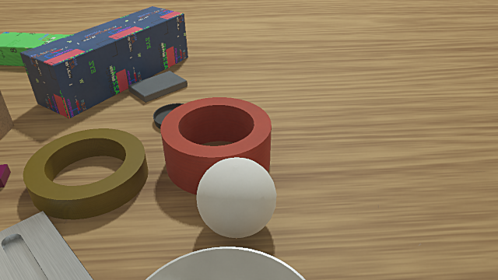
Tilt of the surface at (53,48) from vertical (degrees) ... 90°
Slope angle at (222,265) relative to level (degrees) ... 52°
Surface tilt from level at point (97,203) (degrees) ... 90°
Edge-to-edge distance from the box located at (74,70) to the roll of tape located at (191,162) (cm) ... 15 cm
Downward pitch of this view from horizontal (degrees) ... 35°
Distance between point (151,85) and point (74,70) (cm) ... 10 cm
